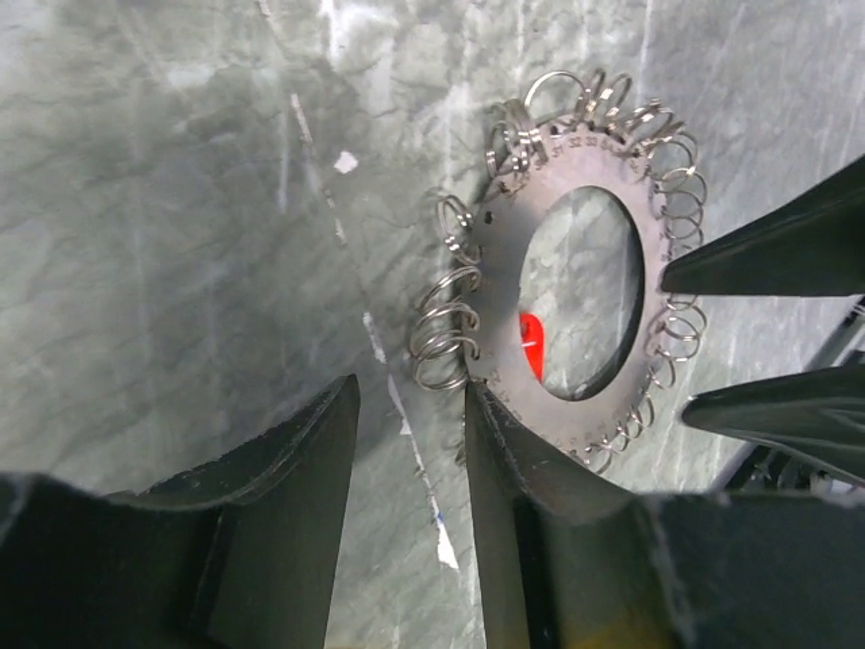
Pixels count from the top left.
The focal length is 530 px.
The distance from the fingertips to the red tag is 6.5 cm.
